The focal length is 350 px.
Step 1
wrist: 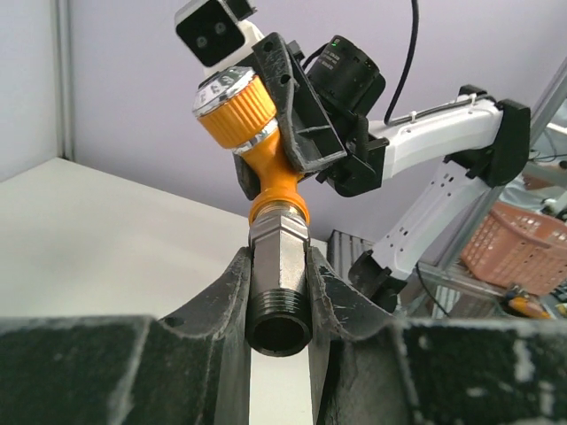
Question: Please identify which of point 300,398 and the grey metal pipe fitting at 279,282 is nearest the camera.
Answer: the grey metal pipe fitting at 279,282

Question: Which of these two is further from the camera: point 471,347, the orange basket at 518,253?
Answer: the orange basket at 518,253

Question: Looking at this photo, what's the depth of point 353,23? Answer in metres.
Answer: 0.682 metres

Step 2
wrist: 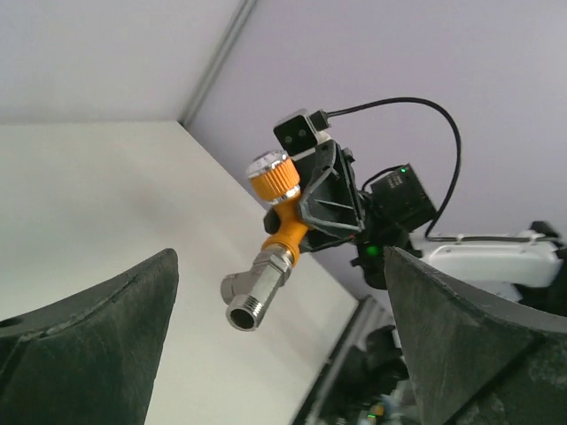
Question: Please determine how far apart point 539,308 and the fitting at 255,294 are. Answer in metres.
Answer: 0.444 metres

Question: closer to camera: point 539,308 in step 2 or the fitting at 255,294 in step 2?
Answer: the fitting at 255,294 in step 2

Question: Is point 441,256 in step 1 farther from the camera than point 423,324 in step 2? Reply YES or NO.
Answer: YES

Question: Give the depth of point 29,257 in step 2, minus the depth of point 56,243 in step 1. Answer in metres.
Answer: -0.140 metres

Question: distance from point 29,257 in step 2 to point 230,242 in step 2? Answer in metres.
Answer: 0.359 metres

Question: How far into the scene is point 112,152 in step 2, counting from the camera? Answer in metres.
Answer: 0.725 metres

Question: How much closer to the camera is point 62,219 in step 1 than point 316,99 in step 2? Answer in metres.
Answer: 0.183 metres

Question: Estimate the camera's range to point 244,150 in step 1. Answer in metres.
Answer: 0.178 metres

